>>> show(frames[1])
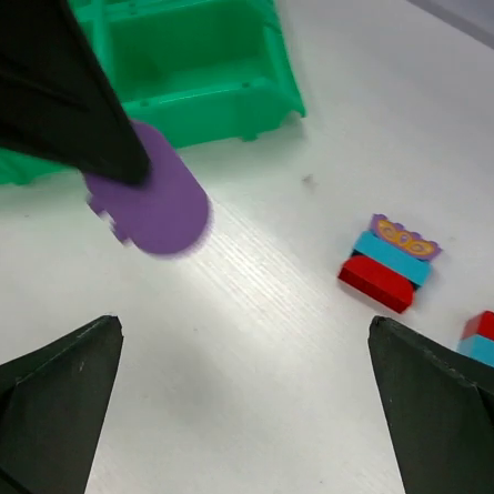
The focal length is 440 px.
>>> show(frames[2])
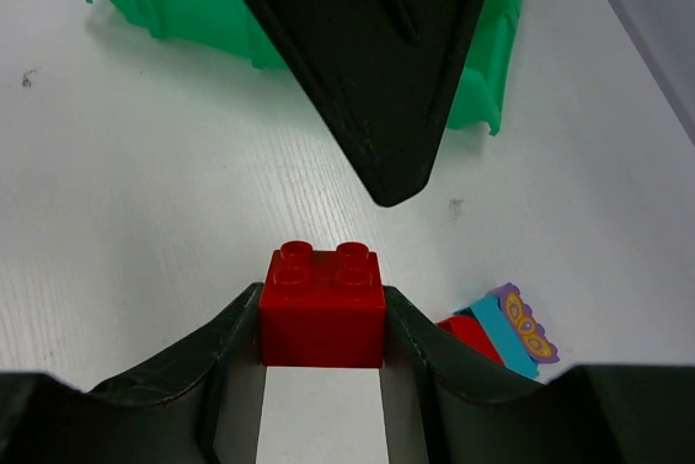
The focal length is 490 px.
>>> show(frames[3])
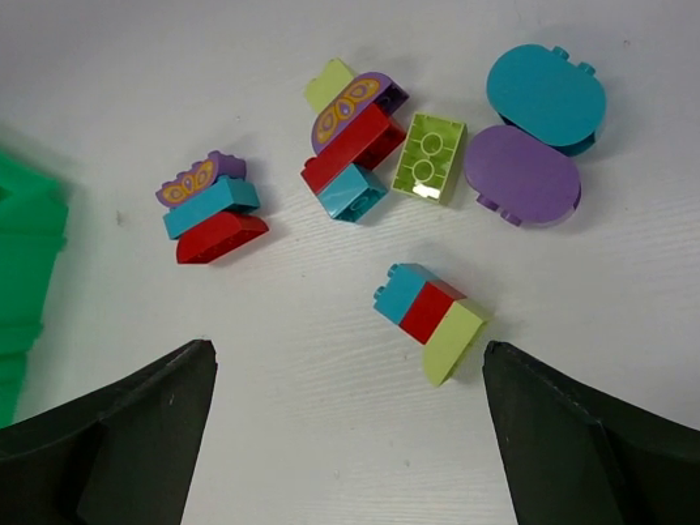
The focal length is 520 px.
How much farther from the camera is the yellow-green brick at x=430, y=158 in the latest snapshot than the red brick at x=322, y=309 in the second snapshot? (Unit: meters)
0.182 m

